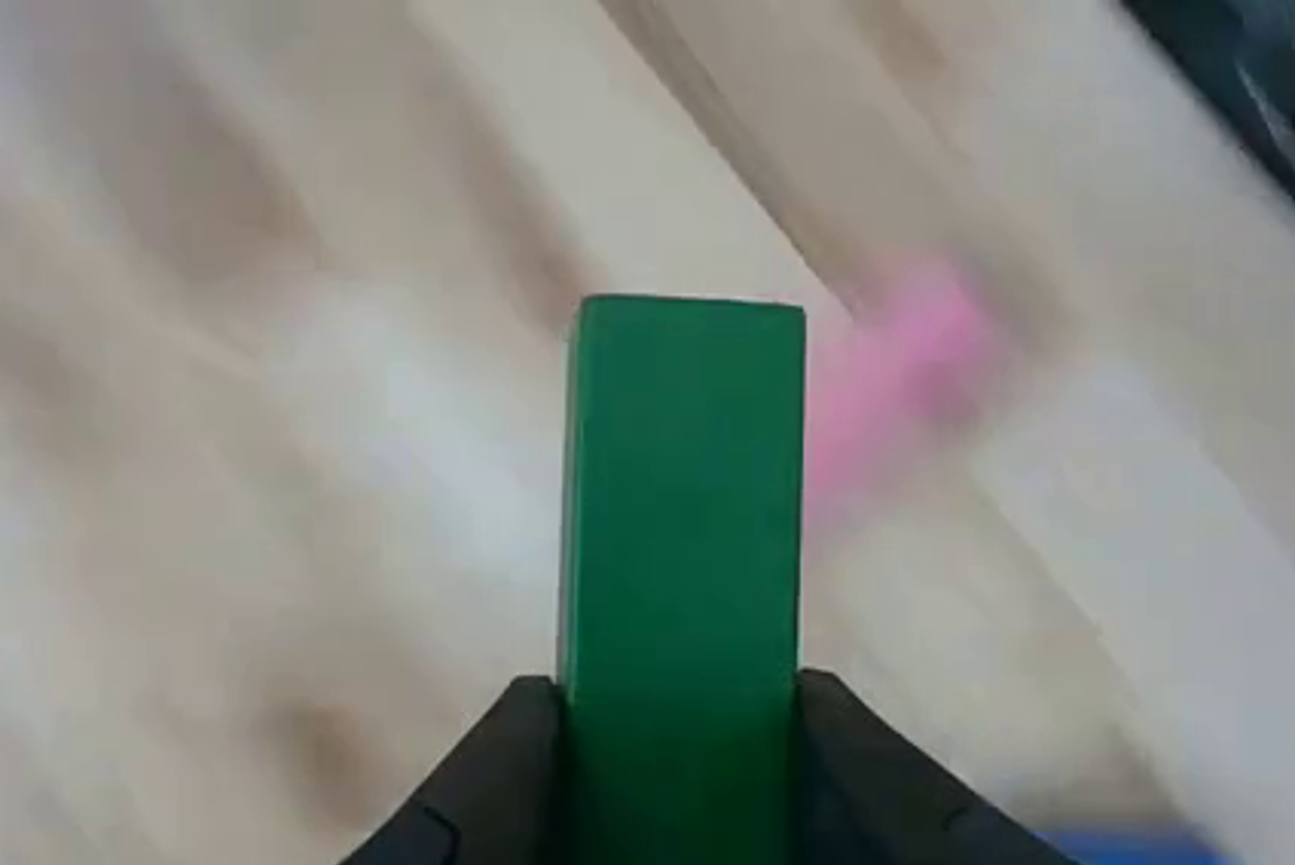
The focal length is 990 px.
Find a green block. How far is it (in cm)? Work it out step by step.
Pixel: (685, 417)
Endpoints: (562, 664), (794, 671)
Apparent size = √((794 - 562)² + (671 - 664)²) = 232 px
Real size ≈ 2.3 cm
Distance from the camera = focal length × real size / apparent size = 990 × 2.3 / 232 = 9.8 cm
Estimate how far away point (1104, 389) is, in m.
0.22
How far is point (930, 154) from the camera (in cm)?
23.4
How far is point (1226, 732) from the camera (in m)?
0.21
